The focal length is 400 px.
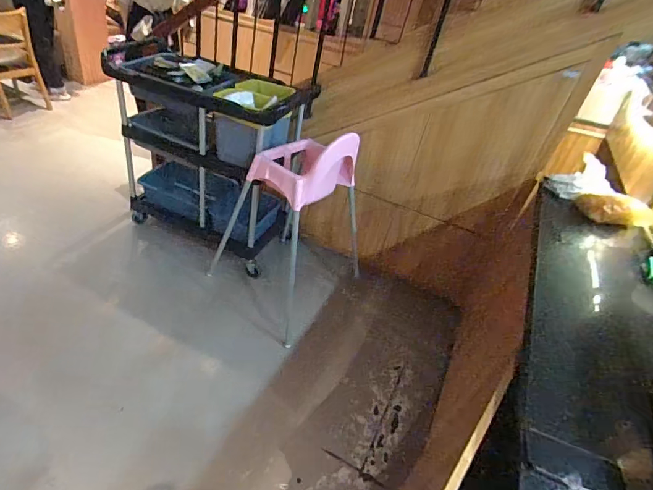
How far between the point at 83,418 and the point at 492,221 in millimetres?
1956

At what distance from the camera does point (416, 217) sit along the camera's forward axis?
2.142 meters

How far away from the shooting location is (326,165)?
162.9 centimetres

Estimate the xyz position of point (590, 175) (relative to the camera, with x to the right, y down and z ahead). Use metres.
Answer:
(1.111, -0.297, 1.881)

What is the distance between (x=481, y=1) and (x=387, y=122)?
1.888 feet

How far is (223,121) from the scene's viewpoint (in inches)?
73.26

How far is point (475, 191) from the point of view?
6.492ft

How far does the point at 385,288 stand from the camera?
7.394 feet

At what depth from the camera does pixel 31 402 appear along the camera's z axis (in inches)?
54.68

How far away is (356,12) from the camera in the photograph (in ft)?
6.005

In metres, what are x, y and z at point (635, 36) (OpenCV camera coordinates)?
(1.006, -0.689, 1.479)

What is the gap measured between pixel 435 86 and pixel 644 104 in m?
1.255

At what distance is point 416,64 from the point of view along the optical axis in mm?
1827

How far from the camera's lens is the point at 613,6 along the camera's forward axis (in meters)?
1.469

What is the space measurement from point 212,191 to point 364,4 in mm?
1124

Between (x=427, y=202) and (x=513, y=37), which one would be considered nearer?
(x=513, y=37)

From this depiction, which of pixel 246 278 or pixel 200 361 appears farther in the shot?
pixel 246 278

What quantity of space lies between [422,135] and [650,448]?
1.431 meters

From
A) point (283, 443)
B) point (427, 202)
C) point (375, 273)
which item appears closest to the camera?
point (283, 443)

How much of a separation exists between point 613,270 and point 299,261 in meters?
1.397

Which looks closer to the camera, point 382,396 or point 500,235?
point 382,396

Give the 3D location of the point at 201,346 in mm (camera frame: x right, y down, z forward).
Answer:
(-514, 415, 1580)

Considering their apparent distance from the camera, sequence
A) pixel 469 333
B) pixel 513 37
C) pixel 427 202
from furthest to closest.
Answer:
pixel 427 202 > pixel 469 333 > pixel 513 37
